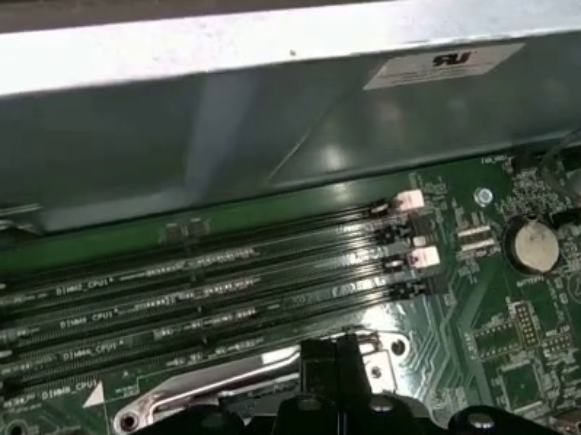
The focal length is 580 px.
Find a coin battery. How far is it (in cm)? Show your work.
Location: (530, 243)
Endpoints: (515, 229), (554, 268)
Apparent span = √((554 - 515)² + (268 - 229)²) = 55 px
True span ≈ 2.2 cm
Distance from the camera = focal length · true span / apparent span = 580 · 2.2 / 55 = 23.2 cm
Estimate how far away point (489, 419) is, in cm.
10.7
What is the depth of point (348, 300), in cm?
20.6
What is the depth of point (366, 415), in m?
0.11
